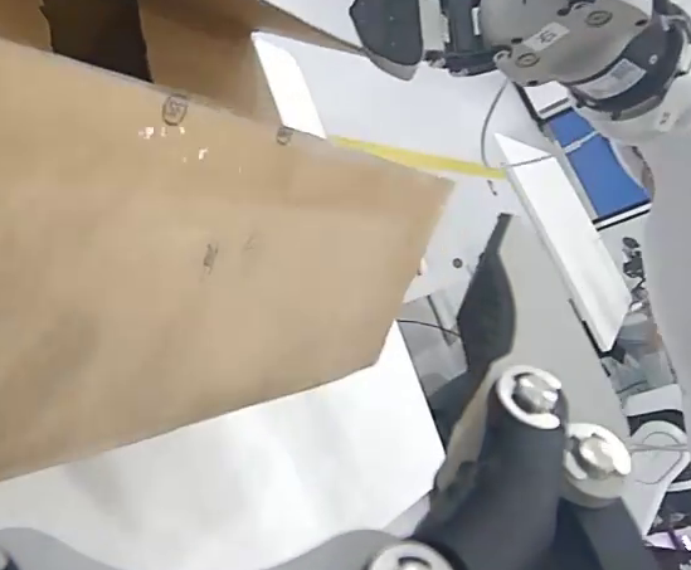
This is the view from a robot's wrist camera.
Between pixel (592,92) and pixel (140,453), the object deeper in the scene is pixel (140,453).
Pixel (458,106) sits 4807 mm from the camera.
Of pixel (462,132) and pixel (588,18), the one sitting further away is pixel (462,132).
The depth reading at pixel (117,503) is 388 mm.
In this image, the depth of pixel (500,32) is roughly 323 mm.
